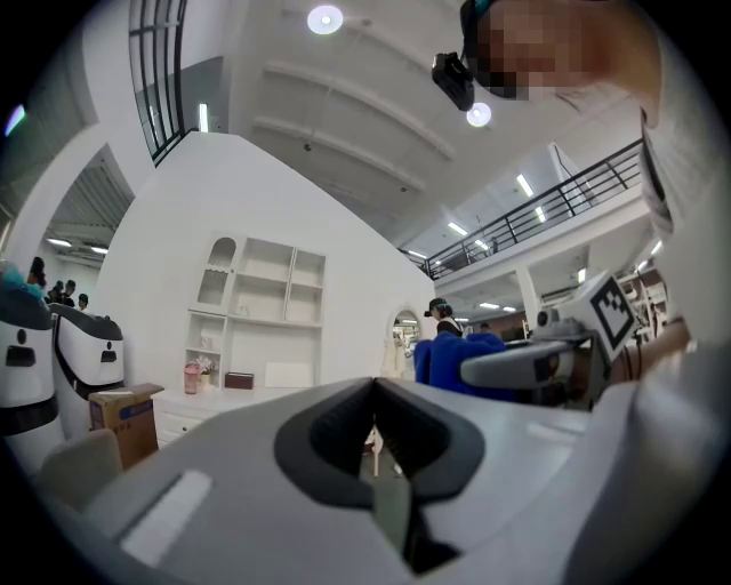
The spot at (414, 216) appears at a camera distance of 548.8 centimeters.
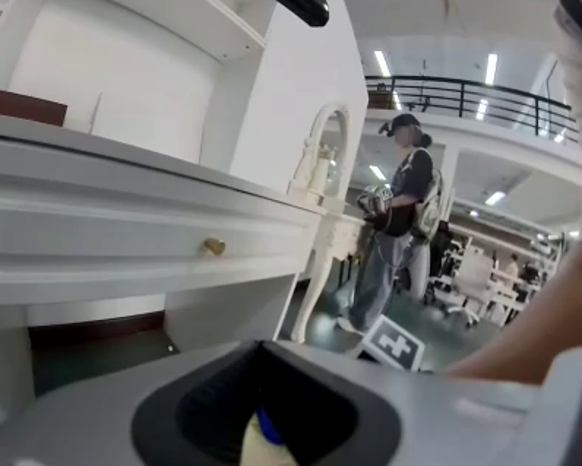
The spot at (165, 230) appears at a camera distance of 21.3 centimeters.
